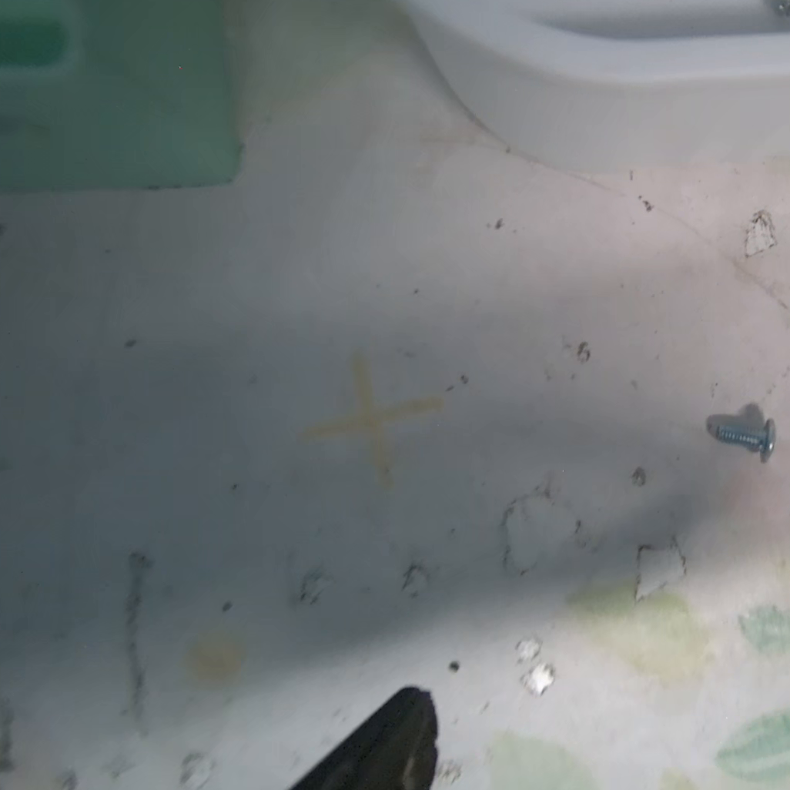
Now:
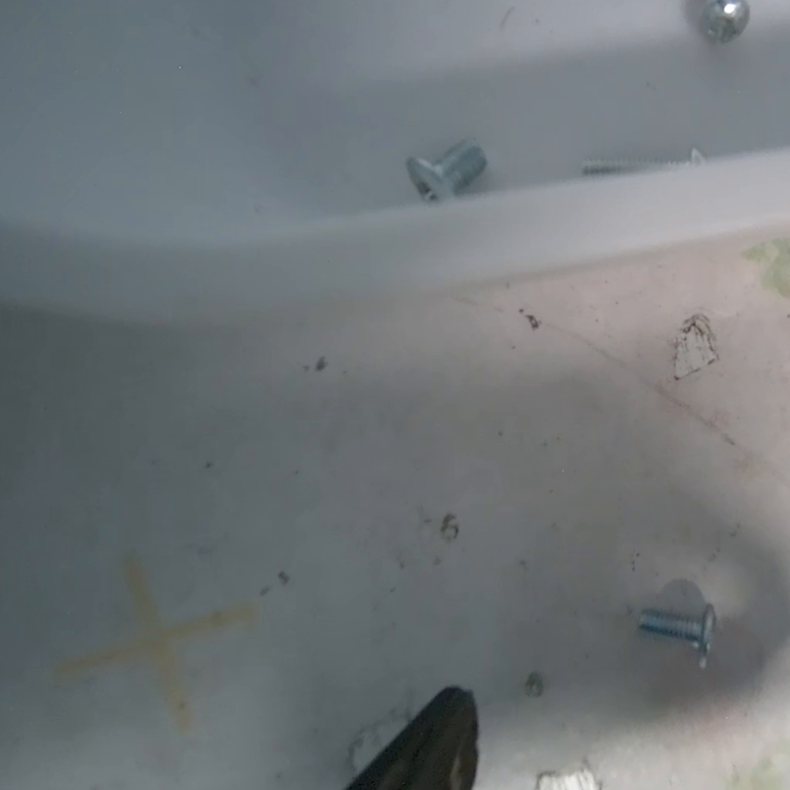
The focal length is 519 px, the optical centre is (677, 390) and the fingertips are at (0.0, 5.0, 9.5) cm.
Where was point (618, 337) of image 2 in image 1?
[706, 222]
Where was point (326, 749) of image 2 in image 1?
[487, 514]
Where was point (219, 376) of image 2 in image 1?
[426, 227]
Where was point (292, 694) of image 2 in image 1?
[466, 469]
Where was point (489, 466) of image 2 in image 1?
[613, 309]
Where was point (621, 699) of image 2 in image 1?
[701, 493]
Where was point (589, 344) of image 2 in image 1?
[686, 225]
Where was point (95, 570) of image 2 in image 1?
[331, 362]
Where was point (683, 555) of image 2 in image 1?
[748, 387]
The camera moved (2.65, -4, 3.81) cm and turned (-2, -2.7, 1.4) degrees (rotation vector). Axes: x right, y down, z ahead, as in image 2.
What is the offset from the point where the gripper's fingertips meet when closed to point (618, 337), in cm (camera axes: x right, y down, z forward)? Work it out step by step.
Same point in image 1: (706, 222)
Lens distortion: small
With the camera's turn undone = (706, 222) rotated by (2, 2.7, -1.4) degrees = (727, 200)
Parallax in y = 200 - 337 = -137 px
Pixels from centre = 200 - 390 = -190 px
Depth = (focal length * move down - pixels from centre * move ahead) / parallax = (519 * (-4) - (-190) * 3.81) / (-137) = (-2076 - (-723.9)) / (-137) = -1352.1 / (-137) = 9.9 cm
Right of the camera = (x - centre x) * depth / focal length = (618 - 677) * 9.9 / 519 = -1.1 cm
Down from the camera = (y - centre y) * depth / focal length = (337 - 390) * 9.9 / 519 = -1.0 cm
Offset = (right, down, depth) - fingertips = (-1.1, -1.0, 9.9) - (0.0, 5.0, 9.5) = (-1.1, -6.0, 0.4) cm
Between the fingers? no
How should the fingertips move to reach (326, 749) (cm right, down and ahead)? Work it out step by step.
Same point in image 1: (487, 514)
Lens distortion: small
With the camera's turn undone = (487, 514) rotated by (2, 2.7, -1.4) degrees = (518, 497)
Parallax in y = 497 - 749 = -252 px
Pixels from centre = 497 - 390 = 107 px
Depth = (focal length * move down - pixels from centre * move ahead) / parallax = (519 * (-4) - 107 * 3.81) / (-252) = (-2076 - 407.67) / (-252) = -2483.67 / (-252) = 9.9 cm
Right of the camera ≈ -6.7 cm
Down from the camera ≈ 6.4 cm
Offset = (right, down, depth) - fingertips = (-6.7, 6.4, 9.9) - (0.0, 5.0, 9.5) = (-6.7, 1.4, 0.4) cm
Between the fingers? no
